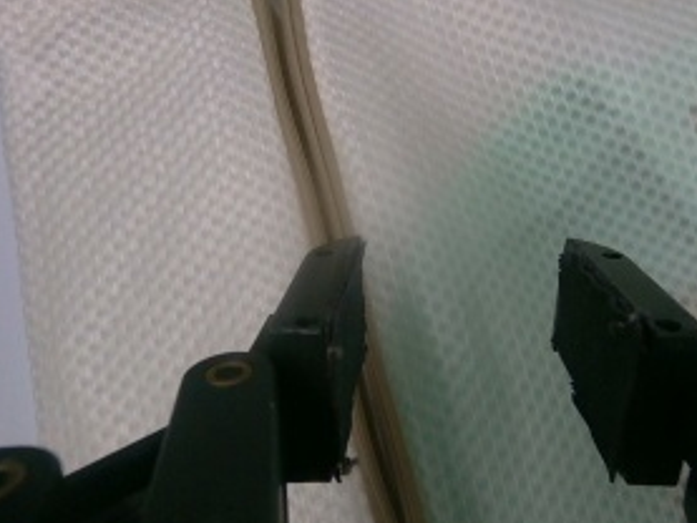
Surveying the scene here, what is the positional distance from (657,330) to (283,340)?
0.05 metres

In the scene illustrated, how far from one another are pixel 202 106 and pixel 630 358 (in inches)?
5.22

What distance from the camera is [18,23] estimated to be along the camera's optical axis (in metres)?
0.17

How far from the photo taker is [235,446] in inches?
2.38

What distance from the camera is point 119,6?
168 mm

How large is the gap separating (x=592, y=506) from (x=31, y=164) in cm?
16.8

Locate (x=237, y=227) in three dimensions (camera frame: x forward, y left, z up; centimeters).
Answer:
(15.2, 2.9, 0.9)

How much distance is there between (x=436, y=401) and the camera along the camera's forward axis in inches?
5.45

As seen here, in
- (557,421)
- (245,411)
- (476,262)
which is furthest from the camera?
(476,262)

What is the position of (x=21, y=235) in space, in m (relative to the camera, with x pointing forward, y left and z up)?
(0.156, 0.087, 0.007)

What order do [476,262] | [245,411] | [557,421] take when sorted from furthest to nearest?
[476,262] → [557,421] → [245,411]

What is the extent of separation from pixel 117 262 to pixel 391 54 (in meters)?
0.10

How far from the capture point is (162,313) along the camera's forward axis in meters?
0.15

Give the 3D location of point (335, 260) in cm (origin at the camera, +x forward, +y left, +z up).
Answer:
(9.7, 0.2, 0.0)

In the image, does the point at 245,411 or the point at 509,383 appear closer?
the point at 245,411

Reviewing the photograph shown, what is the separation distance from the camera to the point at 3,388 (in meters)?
0.15

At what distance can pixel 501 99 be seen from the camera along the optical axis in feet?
0.52

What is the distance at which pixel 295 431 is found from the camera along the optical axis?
0.260 feet

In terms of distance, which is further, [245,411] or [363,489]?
[363,489]

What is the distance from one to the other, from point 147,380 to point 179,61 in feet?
0.30

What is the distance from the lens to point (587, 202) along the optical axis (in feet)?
0.48

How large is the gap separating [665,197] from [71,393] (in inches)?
6.51
